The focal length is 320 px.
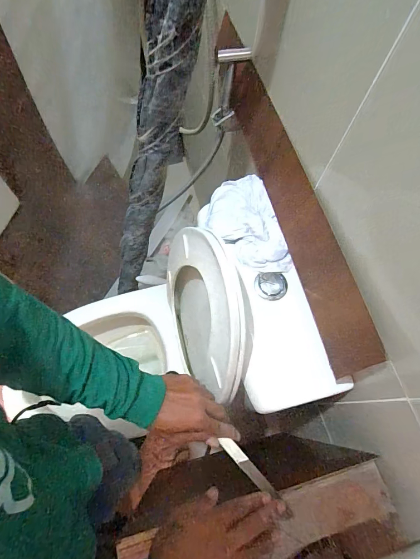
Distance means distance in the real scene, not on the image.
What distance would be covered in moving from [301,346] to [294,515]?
23.6cm

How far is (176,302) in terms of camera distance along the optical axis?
0.851 m

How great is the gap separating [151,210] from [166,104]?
0.852 ft

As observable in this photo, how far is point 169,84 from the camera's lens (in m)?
0.447

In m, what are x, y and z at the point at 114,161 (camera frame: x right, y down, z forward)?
(-0.320, -0.398, 1.068)

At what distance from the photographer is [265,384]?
50.1cm

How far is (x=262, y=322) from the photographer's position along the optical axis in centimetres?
53.2

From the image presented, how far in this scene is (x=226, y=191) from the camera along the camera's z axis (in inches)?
23.26

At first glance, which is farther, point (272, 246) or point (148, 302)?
point (148, 302)

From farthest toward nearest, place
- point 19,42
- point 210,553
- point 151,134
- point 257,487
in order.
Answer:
point 19,42 → point 151,134 → point 257,487 → point 210,553

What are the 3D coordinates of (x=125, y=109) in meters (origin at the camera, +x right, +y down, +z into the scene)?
(-0.264, -0.532, 0.993)

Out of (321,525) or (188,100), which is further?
(188,100)

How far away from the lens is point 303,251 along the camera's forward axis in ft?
1.676

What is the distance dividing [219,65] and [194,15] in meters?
0.242

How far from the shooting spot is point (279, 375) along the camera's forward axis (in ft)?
1.654

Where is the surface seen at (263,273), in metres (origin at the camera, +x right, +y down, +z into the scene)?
(0.089, -0.010, 0.540)

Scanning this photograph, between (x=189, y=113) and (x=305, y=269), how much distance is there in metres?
0.601

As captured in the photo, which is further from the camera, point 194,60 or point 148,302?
point 148,302

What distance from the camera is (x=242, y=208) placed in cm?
56.4

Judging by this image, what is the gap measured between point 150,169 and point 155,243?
2.516 ft

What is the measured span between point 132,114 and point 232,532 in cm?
107.3

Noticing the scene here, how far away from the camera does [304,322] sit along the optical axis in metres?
0.528

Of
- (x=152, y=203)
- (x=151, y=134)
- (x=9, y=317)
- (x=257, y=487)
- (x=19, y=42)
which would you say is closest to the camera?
(x=9, y=317)
